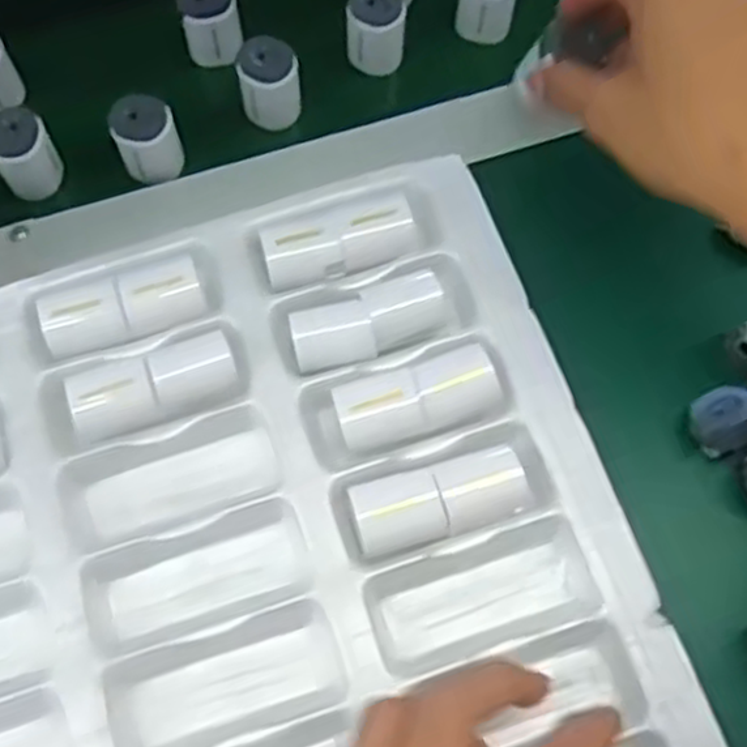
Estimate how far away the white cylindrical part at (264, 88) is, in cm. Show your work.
Edge pixels: (261, 35), (279, 131)
True size ≈ 5.1 cm
Apparent size = √((279 − 261)² + (131 − 35)²) = 98 px
Focal length ≈ 920 px
Distance from the camera = focal length × true size / apparent size = 920 × 5.1 / 98 = 47.9 cm
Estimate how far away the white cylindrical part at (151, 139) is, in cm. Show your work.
Edge pixels: (131, 94), (160, 183)
True size ≈ 4.8 cm
Apparent size = √((160 − 131)² + (183 − 94)²) = 94 px
Distance from the camera = focal length × true size / apparent size = 920 × 4.8 / 94 = 47.0 cm
